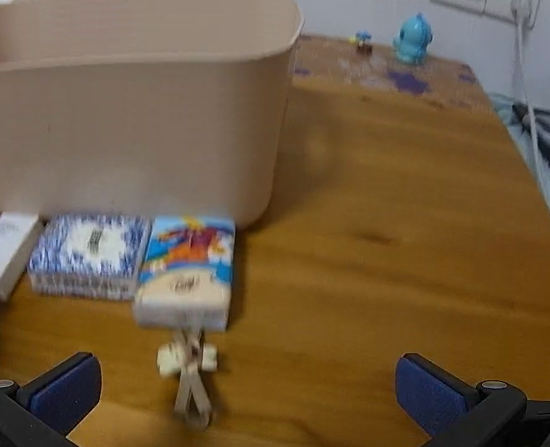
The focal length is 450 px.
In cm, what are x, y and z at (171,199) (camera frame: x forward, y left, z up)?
(26.4, 6.0, 1.4)

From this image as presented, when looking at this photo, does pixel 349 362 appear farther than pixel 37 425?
Yes

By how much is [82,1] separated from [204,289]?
1.034ft

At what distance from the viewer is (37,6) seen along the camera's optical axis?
368 mm

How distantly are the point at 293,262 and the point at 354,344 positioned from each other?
6.8cm

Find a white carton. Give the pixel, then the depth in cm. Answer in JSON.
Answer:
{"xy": [3, 254], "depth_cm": 24.6}

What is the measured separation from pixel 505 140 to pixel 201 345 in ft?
1.328

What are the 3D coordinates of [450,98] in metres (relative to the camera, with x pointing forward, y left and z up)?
(0.534, -0.219, 0.157)

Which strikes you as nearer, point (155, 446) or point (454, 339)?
point (155, 446)

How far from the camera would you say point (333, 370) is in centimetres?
22.5

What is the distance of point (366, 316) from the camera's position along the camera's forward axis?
0.254 meters

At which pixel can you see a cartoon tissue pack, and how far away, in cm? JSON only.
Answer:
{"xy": [187, 271], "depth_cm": 23.9}

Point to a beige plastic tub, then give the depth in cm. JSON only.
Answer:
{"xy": [85, 113], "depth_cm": 22.4}

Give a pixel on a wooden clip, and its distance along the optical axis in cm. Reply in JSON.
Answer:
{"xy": [190, 376], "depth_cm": 19.7}

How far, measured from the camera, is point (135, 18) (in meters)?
0.382

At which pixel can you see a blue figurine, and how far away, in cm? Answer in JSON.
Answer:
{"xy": [411, 40], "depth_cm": 60.1}

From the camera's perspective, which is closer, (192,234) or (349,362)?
(349,362)

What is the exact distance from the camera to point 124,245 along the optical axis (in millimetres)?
251

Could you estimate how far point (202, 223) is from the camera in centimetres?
27.0

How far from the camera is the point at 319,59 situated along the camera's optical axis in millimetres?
589

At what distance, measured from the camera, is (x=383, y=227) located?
12.52 inches

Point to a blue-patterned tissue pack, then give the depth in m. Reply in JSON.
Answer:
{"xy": [88, 262], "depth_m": 0.239}

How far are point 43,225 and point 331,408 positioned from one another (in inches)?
8.50
